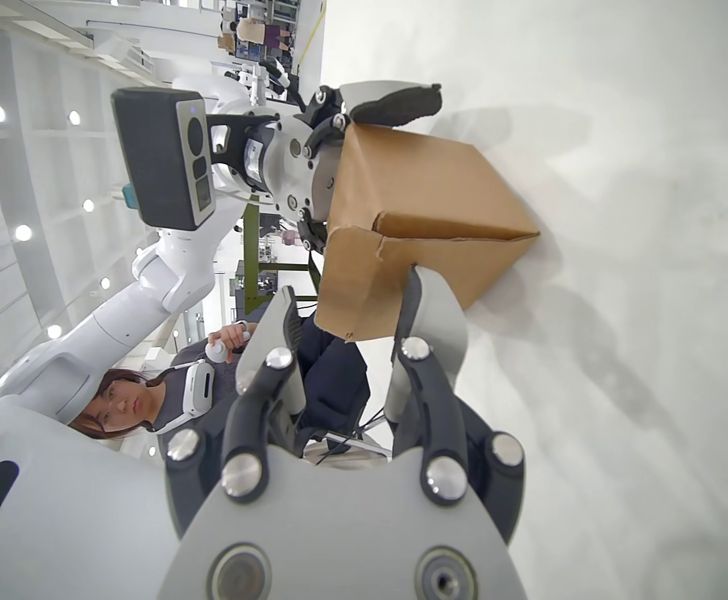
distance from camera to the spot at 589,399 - 10.6 centimeters
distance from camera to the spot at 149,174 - 13.0 centimeters
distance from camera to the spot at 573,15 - 10.2 centimeters
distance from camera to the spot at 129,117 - 11.4 centimeters
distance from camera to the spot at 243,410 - 7.0 centimeters
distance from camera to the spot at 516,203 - 13.3 centimeters
